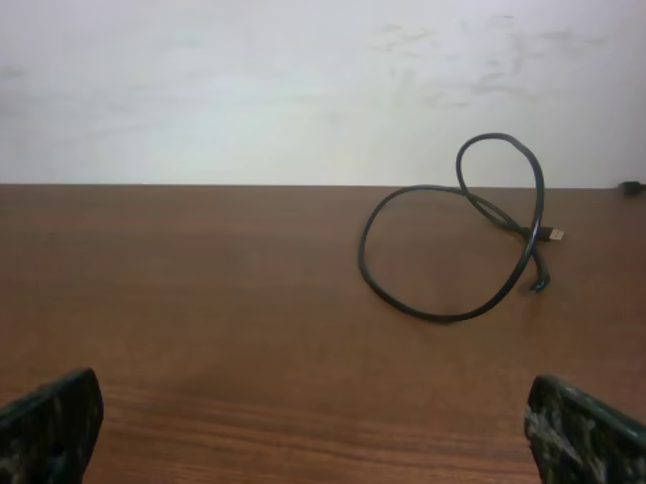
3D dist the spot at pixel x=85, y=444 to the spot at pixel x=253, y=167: 0.571 metres.
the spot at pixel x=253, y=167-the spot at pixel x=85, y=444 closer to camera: The spot at pixel x=85, y=444.
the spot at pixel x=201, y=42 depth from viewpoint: 0.557 metres.
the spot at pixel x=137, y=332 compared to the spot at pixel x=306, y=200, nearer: The spot at pixel x=137, y=332.
